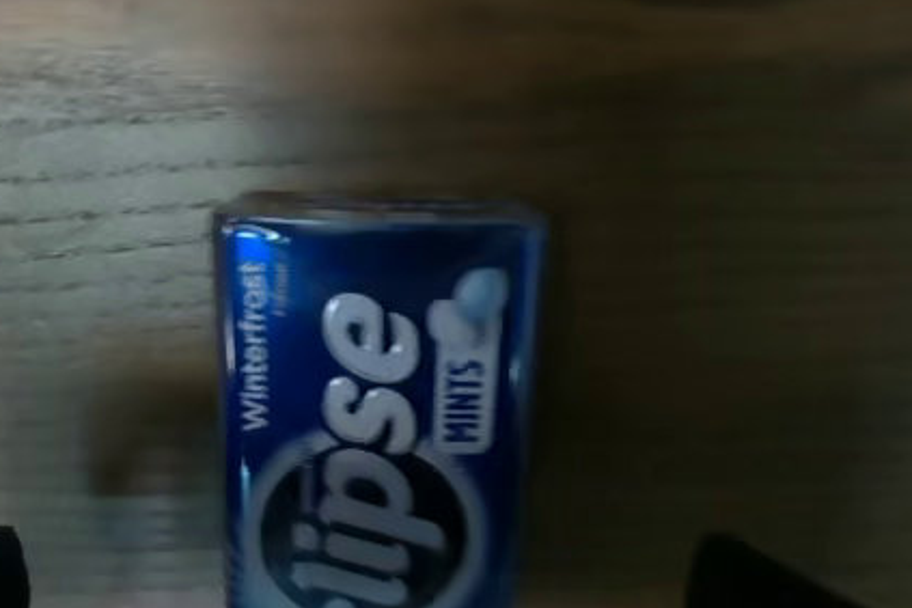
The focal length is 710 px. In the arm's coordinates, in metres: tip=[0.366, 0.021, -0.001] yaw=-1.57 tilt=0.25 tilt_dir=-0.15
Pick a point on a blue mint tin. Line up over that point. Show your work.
Blue mint tin: at (376, 462)
Where the gripper would land: (362, 531)
Error right in the picture ≈ 0.001 m
Error up in the picture ≈ 0.017 m
Picture right, in the arm's axes = (cos(yaw), sin(yaw)) = (cos(-1.57), sin(-1.57)) = (0.001, -1.000)
Picture up, in the arm's axes = (-sin(yaw), cos(yaw)) = (1.000, 0.001)
Move = error right × picture right + error up × picture up = 0.001 × (0.001, -1.000) + 0.017 × (1.000, 0.001) = (0.017, -0.001) m
Target = tip + move = (0.366, 0.021) + (0.017, -0.001) = (0.383, 0.020) m
Distance to move = √(0.017² + (-0.001)²) = 0.017 m
Lined up before the move (within 0.02 m)? 0.017 < 0.02, so yes
